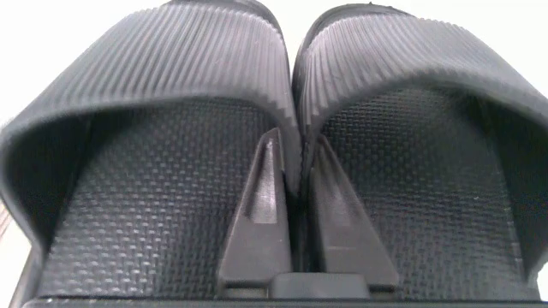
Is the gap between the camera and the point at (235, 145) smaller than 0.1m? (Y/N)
N
